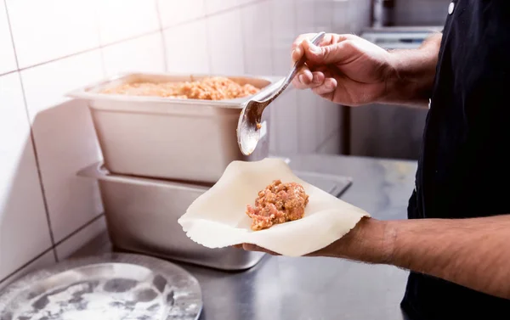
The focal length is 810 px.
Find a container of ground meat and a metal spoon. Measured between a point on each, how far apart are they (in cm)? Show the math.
Container of ground meat: pixel (173, 122), depth ≈ 113.6 cm
Metal spoon: pixel (258, 108), depth ≈ 107.5 cm
Difference in the image plane ≈ 12.0 cm
Depth difference = 113.6 − 107.5 = 6.1 cm
Straight-line distance = √(difference in the image plane² + depth difference²) = √(12.0² + 6.1²) = 13.5 cm
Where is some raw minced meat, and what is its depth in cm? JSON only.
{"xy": [187, 88], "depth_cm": 119.6}
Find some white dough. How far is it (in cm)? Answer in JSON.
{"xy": [279, 238], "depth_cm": 94.2}
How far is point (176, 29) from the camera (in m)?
1.456
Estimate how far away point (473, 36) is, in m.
0.986
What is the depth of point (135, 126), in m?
1.162
